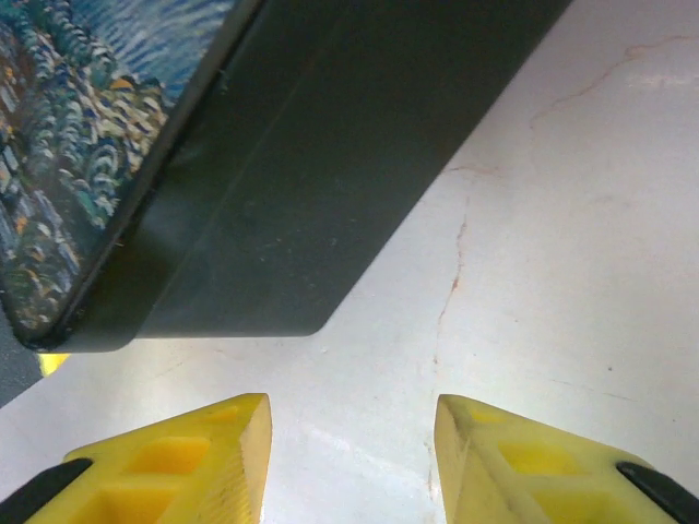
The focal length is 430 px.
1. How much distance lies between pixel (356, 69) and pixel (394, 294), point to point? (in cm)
Approximately 7.5cm.
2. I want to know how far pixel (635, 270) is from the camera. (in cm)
Close to 10.4cm.
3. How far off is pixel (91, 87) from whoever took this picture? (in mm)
About 73mm from the camera.
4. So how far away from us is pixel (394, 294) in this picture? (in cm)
About 13.6cm.
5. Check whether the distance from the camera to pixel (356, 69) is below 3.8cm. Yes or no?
No
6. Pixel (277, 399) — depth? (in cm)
It's 15.3cm away.
